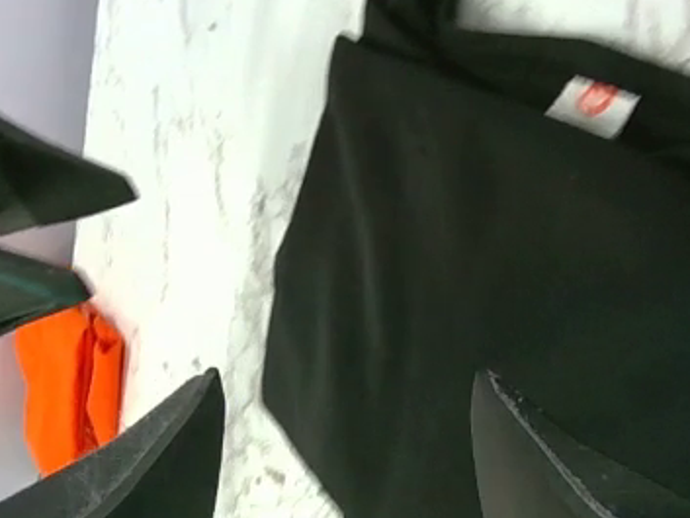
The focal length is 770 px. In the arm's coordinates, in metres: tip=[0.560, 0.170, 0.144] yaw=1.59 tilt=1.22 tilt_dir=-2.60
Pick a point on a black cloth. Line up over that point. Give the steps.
Black cloth: at (661, 276)
Where the gripper would land: (634, 379)
Gap right in the image ≈ 0.009 m
Gap up in the image ≈ 0.027 m
Image right, in the arm's axes = (cos(yaw), sin(yaw)) = (cos(1.59), sin(1.59)) = (-0.019, 1.000)
Image up, in the arm's axes = (-sin(yaw), cos(yaw)) = (-1.000, -0.019)
Move = gap right × image right + gap up × image up = 0.009 × (-0.019, 1.000) + 0.027 × (-1.000, -0.019) = (-0.027, 0.008) m
Goal = tip + move = (0.560, 0.170) + (-0.027, 0.008) = (0.533, 0.178) m
Distance to move = √((-0.027)² + 0.008²) = 0.028 m
Lined up before the move (within 0.02 m)? 0.028 ≥ 0.02, so no
